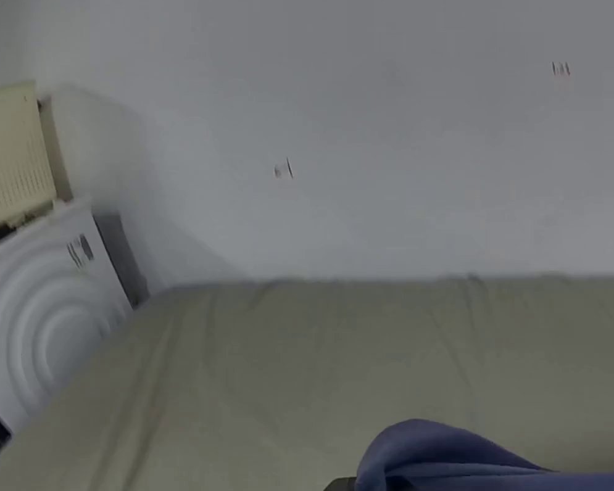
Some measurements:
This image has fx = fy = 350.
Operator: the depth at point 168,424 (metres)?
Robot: 0.409 meters
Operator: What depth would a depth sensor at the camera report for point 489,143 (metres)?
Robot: 0.512 meters
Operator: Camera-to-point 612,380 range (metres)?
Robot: 0.296 meters
